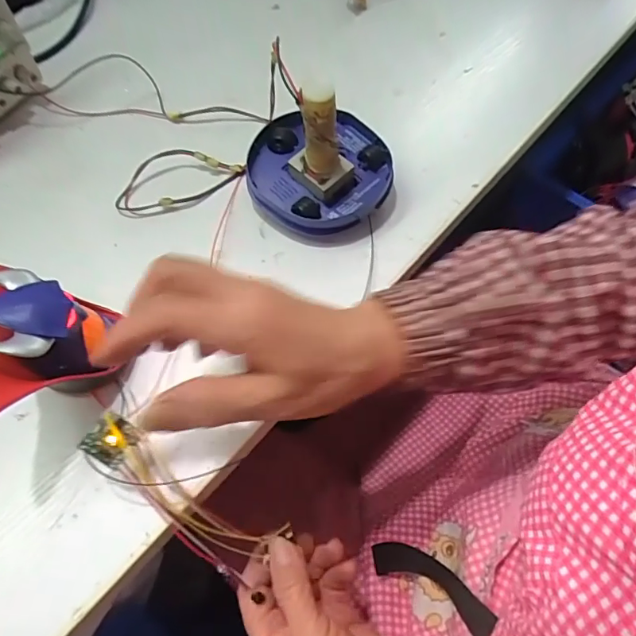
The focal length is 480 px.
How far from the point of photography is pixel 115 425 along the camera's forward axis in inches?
10.52

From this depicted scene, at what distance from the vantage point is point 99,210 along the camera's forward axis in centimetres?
38.6

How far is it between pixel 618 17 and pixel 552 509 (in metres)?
0.63

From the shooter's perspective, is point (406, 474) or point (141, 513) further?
point (406, 474)

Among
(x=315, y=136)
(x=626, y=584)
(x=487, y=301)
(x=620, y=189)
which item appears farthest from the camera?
(x=620, y=189)

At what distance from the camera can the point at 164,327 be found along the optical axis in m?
0.21

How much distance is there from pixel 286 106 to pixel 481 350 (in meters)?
0.25

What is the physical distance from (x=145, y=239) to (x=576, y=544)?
0.34m

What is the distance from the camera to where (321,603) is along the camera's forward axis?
0.32 metres

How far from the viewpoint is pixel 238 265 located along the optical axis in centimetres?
36.3

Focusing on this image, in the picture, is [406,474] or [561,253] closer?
[561,253]

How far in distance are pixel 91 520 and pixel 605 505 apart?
25.9 cm

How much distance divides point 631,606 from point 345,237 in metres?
0.27

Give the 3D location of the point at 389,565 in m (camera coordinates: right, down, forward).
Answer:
(0.053, 0.184, 0.359)

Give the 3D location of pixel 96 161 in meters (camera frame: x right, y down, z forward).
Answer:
(-0.188, -0.132, 0.411)

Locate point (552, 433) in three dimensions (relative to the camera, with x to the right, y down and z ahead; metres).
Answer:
(0.184, 0.091, 0.380)

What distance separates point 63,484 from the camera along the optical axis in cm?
28.3

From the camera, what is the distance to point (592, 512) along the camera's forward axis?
0.648ft

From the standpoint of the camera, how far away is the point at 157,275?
0.746ft

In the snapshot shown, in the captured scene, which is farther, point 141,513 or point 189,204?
point 189,204

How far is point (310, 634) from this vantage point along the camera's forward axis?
0.27 metres

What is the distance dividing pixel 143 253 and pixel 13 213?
0.11 m

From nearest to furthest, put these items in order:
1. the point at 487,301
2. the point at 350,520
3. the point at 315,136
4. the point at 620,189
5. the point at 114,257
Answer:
the point at 487,301 < the point at 315,136 < the point at 114,257 < the point at 350,520 < the point at 620,189
